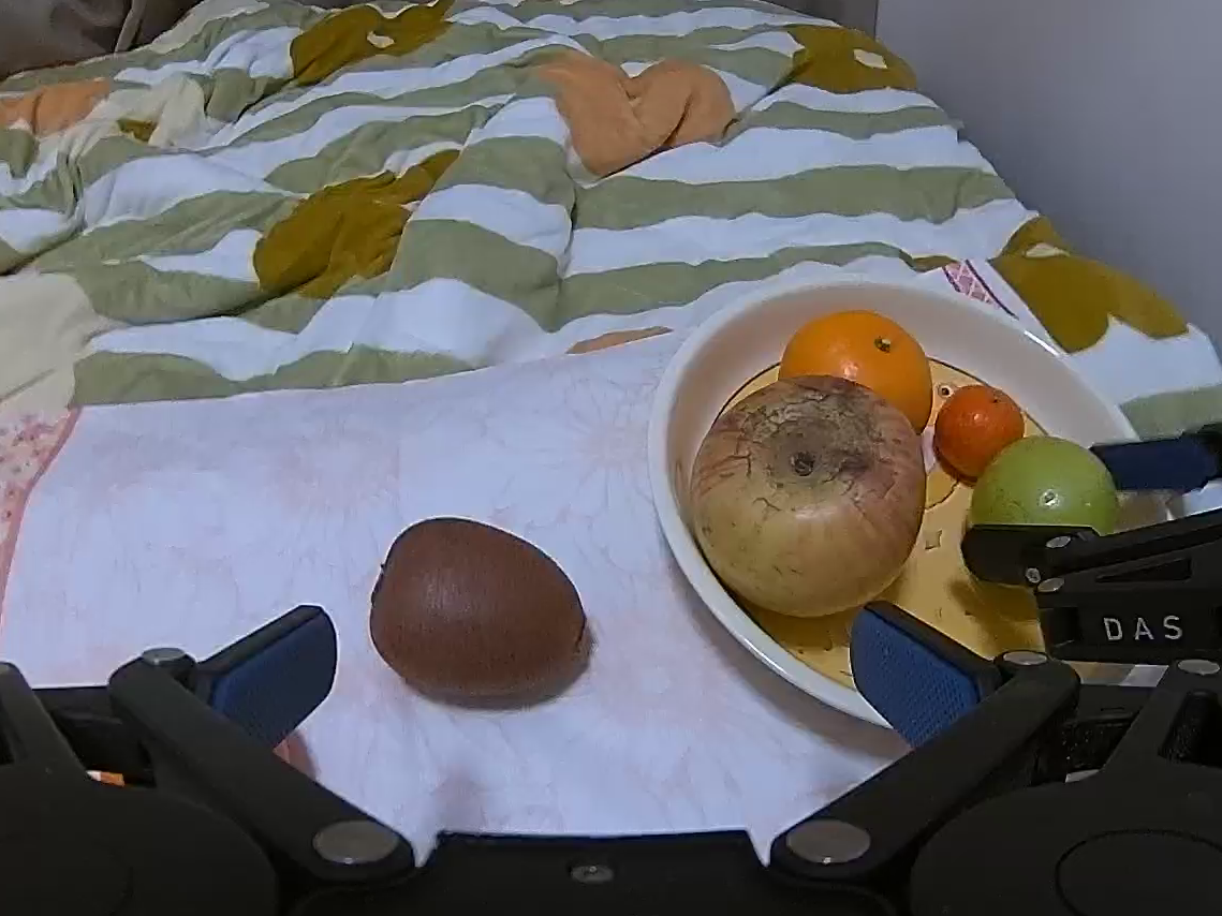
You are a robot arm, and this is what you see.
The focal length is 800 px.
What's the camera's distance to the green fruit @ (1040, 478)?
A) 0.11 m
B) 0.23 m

B

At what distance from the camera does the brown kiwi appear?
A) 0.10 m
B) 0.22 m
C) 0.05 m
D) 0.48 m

B

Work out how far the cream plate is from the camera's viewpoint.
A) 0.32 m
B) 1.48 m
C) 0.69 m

A

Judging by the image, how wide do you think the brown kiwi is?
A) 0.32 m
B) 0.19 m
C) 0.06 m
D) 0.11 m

C

